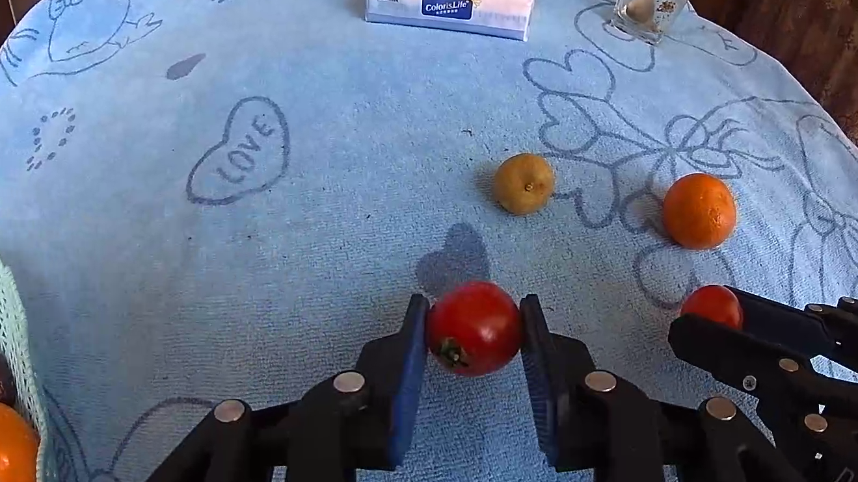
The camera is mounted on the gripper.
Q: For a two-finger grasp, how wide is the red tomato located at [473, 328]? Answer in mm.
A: 28 millimeters
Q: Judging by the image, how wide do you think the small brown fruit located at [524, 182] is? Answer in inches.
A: 1.1 inches
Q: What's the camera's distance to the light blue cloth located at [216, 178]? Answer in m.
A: 0.171 meters
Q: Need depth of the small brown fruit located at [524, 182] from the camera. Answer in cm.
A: 17.0 centimeters
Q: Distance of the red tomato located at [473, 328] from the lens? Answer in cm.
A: 10.6 centimeters
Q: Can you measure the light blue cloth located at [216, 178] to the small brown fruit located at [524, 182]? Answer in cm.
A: 15.0 centimeters
